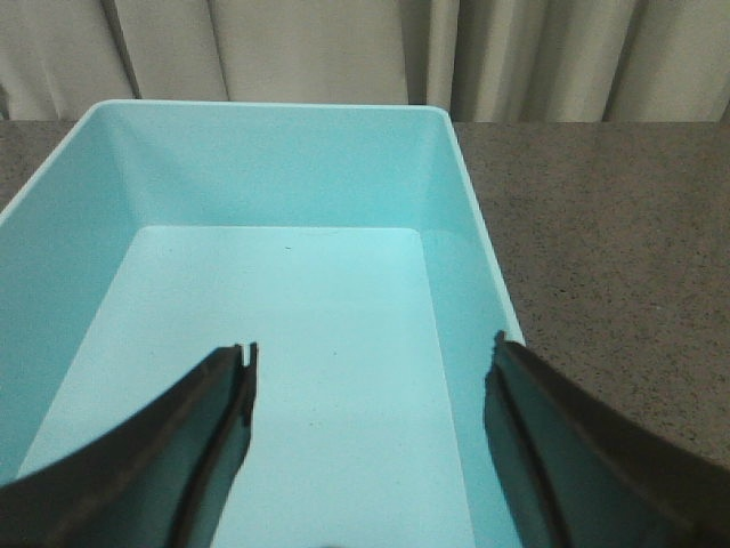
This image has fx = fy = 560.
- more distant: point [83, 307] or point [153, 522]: Point [83, 307].
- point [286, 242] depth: 426 mm.
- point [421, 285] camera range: 393 mm.
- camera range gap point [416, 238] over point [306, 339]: 87 mm.
